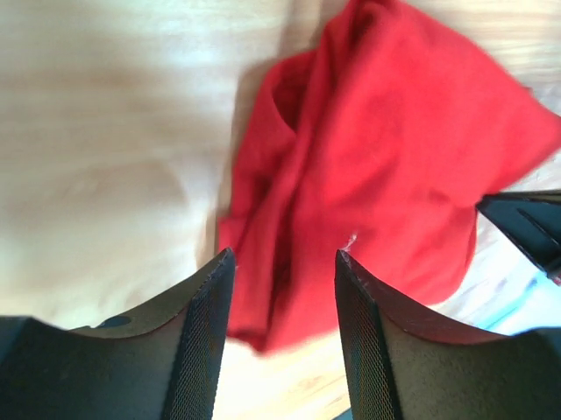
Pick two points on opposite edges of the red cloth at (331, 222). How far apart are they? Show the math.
Physical size ≈ 19.5 cm
Endpoints: (246, 340), (465, 38)
Size in pixels = √((465 - 246)² + (340 - 38)²) = 373 px
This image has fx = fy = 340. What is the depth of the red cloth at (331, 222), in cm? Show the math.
Depth = focal length · physical size / size in pixels = 340 · 19.5 / 373 = 17.8 cm
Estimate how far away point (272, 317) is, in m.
0.17
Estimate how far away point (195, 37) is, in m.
0.12
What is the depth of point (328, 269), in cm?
17.2
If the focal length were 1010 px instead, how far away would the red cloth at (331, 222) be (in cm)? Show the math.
Depth = focal length · physical size / size in pixels = 1010 · 19.5 / 373 = 52.8 cm
